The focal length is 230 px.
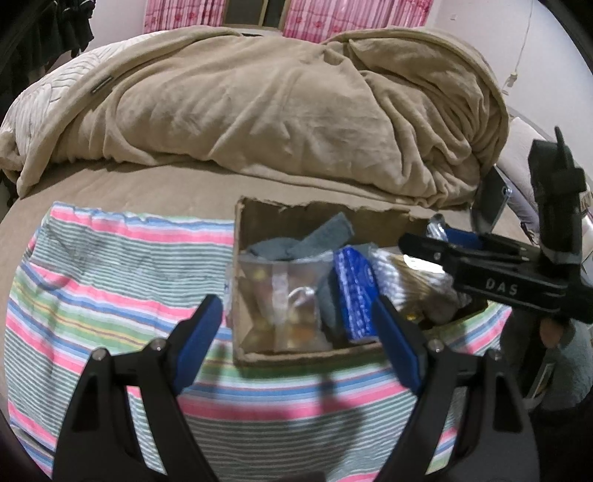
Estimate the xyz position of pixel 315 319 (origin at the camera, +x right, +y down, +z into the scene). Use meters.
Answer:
(0.016, 0.058, 0.162)

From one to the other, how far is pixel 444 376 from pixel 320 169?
35.9cm

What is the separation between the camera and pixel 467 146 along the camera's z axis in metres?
0.363

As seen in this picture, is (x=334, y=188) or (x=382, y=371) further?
(x=334, y=188)

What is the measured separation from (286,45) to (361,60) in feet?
0.598

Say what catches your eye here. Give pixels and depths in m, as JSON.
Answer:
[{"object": "heaped beige blanket", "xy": [278, 104], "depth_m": 0.301}]

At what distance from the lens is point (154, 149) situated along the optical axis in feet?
1.045

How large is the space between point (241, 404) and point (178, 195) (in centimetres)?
29.0

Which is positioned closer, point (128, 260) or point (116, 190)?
point (128, 260)

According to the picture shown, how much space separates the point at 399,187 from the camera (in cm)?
39.8

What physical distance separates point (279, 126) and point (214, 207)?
0.509 ft

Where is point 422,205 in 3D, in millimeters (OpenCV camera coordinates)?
(291, -81, 451)

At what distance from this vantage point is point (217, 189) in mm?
334

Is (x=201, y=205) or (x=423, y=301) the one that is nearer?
(x=423, y=301)

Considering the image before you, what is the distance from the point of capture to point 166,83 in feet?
0.838

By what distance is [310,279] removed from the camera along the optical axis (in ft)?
0.546

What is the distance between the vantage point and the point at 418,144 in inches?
14.44

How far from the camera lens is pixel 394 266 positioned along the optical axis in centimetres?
18.3
